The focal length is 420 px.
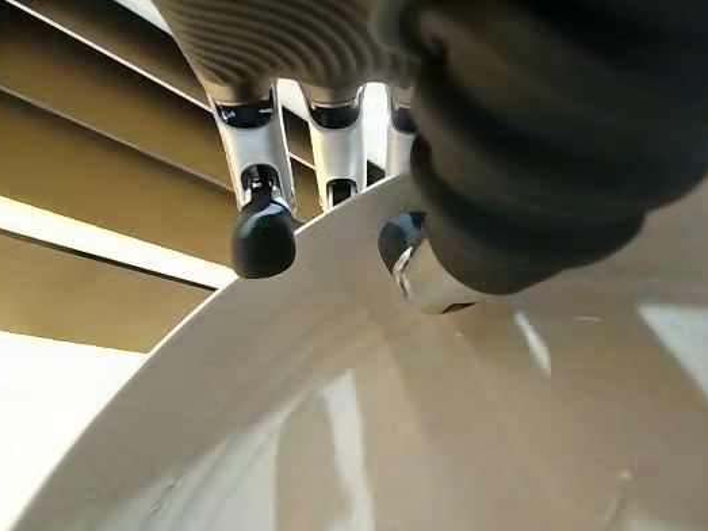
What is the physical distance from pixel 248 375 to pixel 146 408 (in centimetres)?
2.5

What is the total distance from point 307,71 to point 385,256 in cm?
5.3

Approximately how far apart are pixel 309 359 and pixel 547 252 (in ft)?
0.241

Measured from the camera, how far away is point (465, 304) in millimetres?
106

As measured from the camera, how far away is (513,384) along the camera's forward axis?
0.358 ft

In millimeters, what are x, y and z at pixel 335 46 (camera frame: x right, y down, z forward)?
(-3, -37, 74)

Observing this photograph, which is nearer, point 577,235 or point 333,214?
point 577,235

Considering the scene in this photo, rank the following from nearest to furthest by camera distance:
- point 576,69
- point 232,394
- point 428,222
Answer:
point 576,69, point 428,222, point 232,394

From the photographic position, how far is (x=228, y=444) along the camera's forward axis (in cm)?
11.0

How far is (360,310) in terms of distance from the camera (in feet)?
0.409

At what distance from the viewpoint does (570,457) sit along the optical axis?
0.097 m

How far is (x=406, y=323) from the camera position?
0.124 meters

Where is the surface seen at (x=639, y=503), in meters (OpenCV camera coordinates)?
(0.062, 0.051, 0.088)

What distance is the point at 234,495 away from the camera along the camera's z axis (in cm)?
10.4

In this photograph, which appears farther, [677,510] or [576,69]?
[677,510]

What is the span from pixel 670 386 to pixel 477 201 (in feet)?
0.248

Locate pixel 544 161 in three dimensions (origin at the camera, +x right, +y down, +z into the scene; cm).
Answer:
(2.7, -1.5, 6.0)

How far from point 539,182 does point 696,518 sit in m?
0.080

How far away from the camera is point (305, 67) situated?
81 mm

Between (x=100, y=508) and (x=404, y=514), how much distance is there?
69mm

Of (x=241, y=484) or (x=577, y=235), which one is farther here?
(x=241, y=484)

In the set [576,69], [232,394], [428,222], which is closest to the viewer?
[576,69]

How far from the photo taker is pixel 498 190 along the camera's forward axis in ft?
0.214
